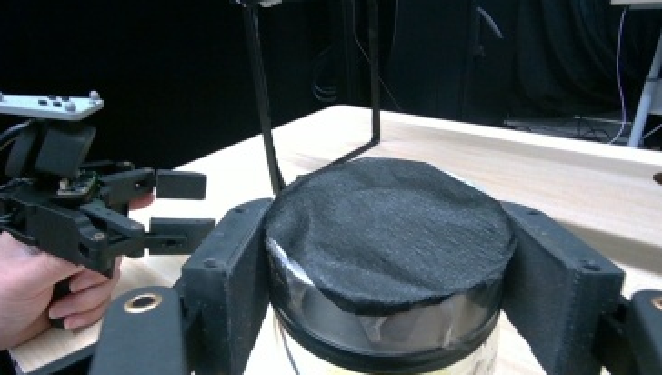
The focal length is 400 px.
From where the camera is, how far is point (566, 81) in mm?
2038

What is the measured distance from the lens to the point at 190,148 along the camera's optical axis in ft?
4.425

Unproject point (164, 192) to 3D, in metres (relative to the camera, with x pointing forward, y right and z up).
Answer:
(0.334, -0.138, -0.004)

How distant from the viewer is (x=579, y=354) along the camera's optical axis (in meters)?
0.067

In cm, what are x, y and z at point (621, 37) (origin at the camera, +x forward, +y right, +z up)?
(177.6, 133.6, 69.2)

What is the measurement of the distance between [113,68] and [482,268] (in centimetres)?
126.1

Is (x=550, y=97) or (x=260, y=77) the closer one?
(x=260, y=77)

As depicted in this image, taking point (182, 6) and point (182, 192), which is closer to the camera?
point (182, 192)

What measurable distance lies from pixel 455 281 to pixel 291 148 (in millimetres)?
543

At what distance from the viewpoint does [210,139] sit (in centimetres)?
140.3

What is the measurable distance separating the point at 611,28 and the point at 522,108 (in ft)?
1.835

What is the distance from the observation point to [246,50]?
1.426m

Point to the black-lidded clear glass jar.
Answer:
(390,255)

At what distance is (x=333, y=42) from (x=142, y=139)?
35.06 inches

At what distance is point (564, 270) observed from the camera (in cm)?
6.6

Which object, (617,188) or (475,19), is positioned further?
(475,19)

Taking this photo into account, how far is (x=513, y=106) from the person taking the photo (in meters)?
2.281

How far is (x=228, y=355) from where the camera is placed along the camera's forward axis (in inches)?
2.70
